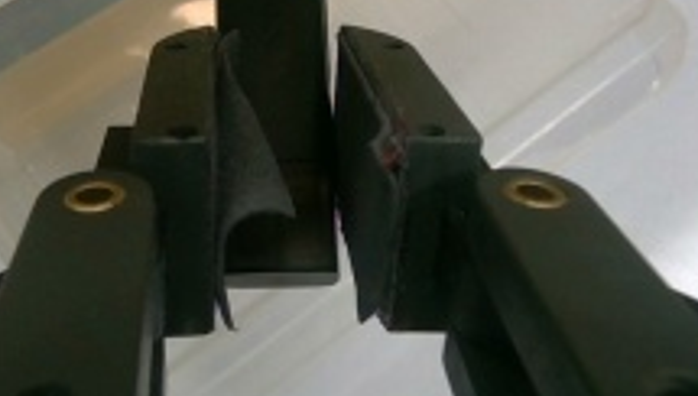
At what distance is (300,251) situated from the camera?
100 millimetres

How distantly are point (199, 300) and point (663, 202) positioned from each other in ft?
0.626

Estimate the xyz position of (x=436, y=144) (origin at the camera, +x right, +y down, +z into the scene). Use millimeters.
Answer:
(10, -6, 82)

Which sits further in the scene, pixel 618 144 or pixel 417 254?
pixel 618 144

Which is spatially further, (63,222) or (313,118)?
(313,118)

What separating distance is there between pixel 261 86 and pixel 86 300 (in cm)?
5.8

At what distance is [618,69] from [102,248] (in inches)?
8.56

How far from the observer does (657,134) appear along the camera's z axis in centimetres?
24.3

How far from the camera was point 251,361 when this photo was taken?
0.203 meters

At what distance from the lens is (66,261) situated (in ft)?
0.209

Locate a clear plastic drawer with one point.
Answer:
(527, 1)

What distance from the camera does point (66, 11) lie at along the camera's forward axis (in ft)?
0.420

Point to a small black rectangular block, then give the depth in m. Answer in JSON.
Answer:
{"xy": [277, 1], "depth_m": 0.113}

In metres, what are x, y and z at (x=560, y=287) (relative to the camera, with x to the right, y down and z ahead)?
(0.018, 0.008, 0.067)

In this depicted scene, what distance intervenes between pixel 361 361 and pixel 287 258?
117mm

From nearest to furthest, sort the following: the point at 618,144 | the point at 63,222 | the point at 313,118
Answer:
the point at 63,222 → the point at 313,118 → the point at 618,144

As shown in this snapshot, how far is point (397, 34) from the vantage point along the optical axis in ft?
0.772

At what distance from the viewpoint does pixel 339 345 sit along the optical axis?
0.685 ft

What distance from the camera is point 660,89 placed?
0.247m
